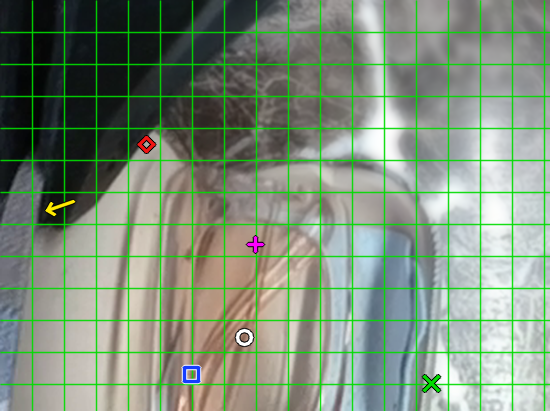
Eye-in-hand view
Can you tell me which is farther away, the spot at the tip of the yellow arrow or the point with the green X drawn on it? The point with the green X drawn on it
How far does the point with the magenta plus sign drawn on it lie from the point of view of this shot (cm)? 14.7 cm
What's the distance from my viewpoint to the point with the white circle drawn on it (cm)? 14.3 cm
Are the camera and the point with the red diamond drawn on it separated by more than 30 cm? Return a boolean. False
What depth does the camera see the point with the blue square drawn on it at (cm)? 14.0 cm
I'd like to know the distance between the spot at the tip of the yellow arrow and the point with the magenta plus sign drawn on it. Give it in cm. 5.7 cm
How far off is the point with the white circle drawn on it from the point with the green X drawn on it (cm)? 5.8 cm
